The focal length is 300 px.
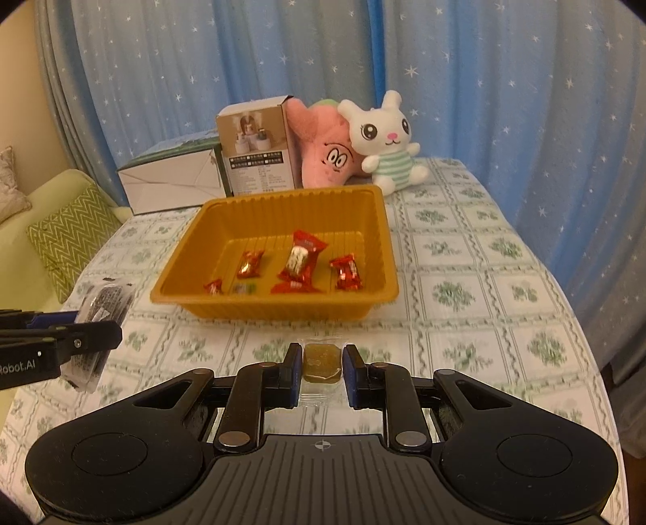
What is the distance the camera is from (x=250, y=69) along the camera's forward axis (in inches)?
28.05

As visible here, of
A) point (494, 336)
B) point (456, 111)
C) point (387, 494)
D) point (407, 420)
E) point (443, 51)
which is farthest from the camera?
point (456, 111)

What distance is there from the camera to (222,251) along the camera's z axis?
0.45 metres

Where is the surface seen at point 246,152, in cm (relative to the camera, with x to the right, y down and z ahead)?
(-14.7, -24.6, 53.5)

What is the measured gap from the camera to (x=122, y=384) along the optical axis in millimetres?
294

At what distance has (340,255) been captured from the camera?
41.4cm

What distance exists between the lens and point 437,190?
1.759 ft

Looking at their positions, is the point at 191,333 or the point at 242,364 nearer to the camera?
the point at 242,364

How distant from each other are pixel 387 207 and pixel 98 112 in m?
1.32

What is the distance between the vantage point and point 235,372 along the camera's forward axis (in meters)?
0.30

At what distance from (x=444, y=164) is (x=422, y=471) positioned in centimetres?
70.9

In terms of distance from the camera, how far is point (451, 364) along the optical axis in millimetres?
276

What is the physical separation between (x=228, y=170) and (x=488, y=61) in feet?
2.17

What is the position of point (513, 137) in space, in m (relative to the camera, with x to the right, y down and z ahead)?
(0.488, -0.361, 0.596)

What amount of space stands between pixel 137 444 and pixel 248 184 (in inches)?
23.26

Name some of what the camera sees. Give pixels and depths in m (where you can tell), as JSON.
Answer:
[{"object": "worktop", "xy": [463, 323], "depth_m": 0.311}, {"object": "small clear-wrapped amber sweet", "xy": [322, 362]}]

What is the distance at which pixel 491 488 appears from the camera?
38 millimetres

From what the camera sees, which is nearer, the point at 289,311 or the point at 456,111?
the point at 289,311
